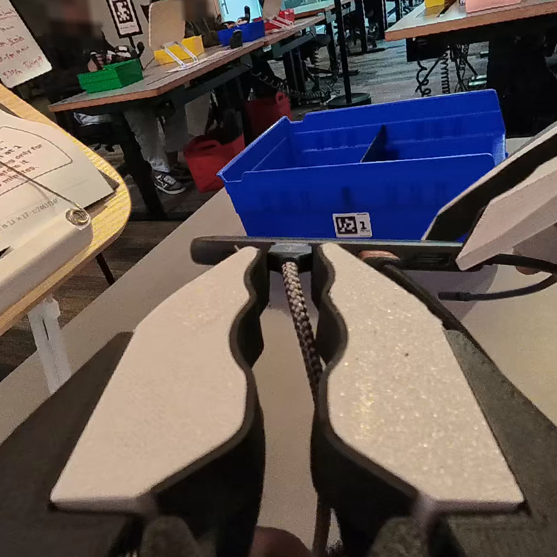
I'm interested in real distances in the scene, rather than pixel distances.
### Calculate the distance from pixel [159, 349] to pixel [75, 392]. Tell me briefly.
roughly 17 millimeters

### Determine whether pixel [542, 14] or pixel [159, 349] is closer to the camera. Tell me briefly.
Should be pixel [159, 349].

### Depth check: which is nearer the camera, pixel [531, 117] or pixel [75, 392]? Tell me briefly.
Looks like pixel [75, 392].

### What's the z-distance of pixel [357, 445] from the camera? Answer in a sentence.
It's 69 millimeters away.

### Estimate depth: pixel [130, 382]. Tell me briefly.
Close to 81 millimeters.

### Tell me if pixel [25, 444] is beyond 100 millimeters from the camera. Write 1 for yes and 0 for no.
0

